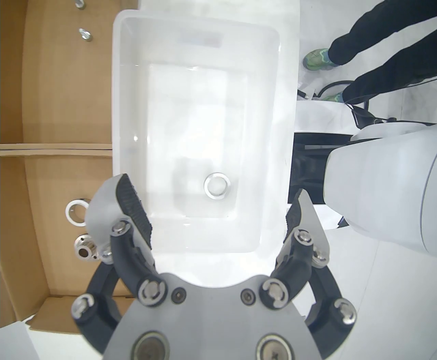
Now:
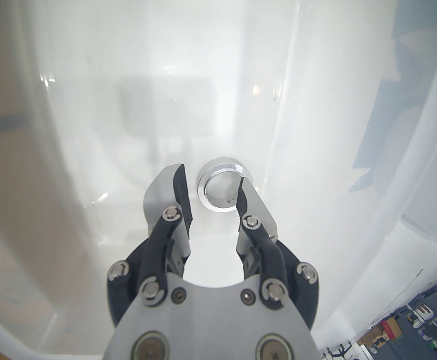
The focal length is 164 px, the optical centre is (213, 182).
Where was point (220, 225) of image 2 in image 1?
[215, 211]
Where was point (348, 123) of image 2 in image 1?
[279, 157]
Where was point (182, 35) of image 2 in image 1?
[201, 124]
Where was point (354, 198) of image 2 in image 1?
hidden
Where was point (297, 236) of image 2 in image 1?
[265, 226]
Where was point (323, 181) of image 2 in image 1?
[273, 188]
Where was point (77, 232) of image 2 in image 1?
[143, 205]
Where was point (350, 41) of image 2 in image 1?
[272, 122]
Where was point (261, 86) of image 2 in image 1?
[232, 142]
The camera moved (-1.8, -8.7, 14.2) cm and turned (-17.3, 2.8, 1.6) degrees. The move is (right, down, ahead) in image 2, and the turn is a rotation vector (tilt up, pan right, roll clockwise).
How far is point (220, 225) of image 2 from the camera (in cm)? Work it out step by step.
Match in image 1: (215, 211)
Lens distortion: small
With the camera's turn undone = (215, 211) rotated by (17.3, -2.8, -1.6) degrees = (207, 161)
Parallax in y = 161 − 225 = -64 px
Pixels from centre = 161 − 182 = -21 px
Depth = (focal length × move down − pixels from centre × move ahead) ÷ parallax = (164 × (-8.7) − (-21) × 14.2) ÷ (-64) = (-1426.8 − (-298.2)) ÷ (-64) = -1128.6 ÷ (-64) = 17.6 cm
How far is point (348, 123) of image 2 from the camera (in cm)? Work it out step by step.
Match in image 1: (279, 157)
Lens distortion: too large to triangulate
Depth by eye ≈ 15.0 cm
